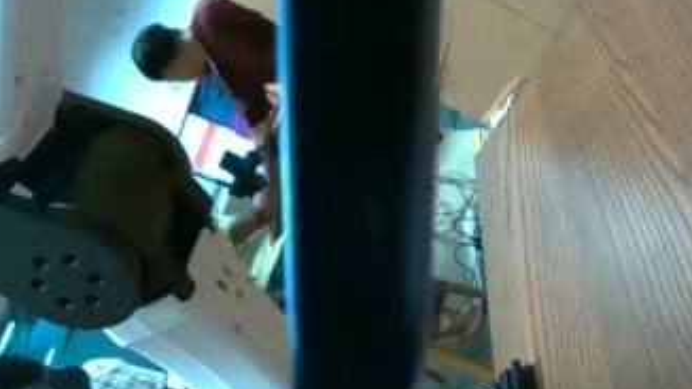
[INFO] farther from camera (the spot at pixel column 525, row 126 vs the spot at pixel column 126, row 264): the spot at pixel column 525, row 126
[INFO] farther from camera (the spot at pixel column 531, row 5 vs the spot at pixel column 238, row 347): the spot at pixel column 531, row 5
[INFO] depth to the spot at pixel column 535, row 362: 569 mm
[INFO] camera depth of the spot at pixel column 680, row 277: 451 mm
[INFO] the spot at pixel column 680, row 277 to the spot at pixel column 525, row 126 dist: 361 mm
